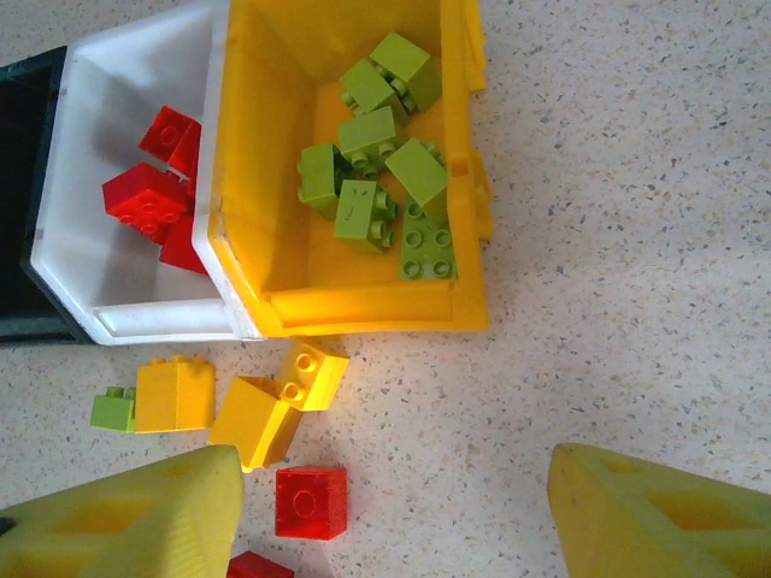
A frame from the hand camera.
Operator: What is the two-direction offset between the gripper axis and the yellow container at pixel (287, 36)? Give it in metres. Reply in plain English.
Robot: In the tool frame, pointing the fingers straight at the yellow container at pixel (287, 36) calls for a shift of 0.059 m left and 0.085 m up.
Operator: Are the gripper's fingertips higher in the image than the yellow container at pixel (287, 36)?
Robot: No.
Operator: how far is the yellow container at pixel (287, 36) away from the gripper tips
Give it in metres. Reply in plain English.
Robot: The yellow container at pixel (287, 36) lies roughly 0.254 m from the fingertips.
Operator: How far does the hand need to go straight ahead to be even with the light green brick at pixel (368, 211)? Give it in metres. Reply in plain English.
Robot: The approach-axis offset between the TCP and the light green brick at pixel (368, 211) is 0.166 m.
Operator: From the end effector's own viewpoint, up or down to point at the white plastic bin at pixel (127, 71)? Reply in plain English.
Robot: For the jaws to point directly at the white plastic bin, the camera frame direction is up.
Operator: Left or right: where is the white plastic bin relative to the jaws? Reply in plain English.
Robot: In the photo, the white plastic bin is found to the left of the gripper.
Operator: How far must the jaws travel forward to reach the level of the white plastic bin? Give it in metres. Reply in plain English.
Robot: For the fingertips to be even with the white plastic bin, the arm must advance 0.258 m.
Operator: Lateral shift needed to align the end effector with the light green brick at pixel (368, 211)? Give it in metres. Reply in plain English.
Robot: The lateral offset of the light green brick at pixel (368, 211) from the gripper fingertips is 0.012 m left.
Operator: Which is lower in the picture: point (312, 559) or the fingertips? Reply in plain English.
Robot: Point (312, 559) is lower in the picture.
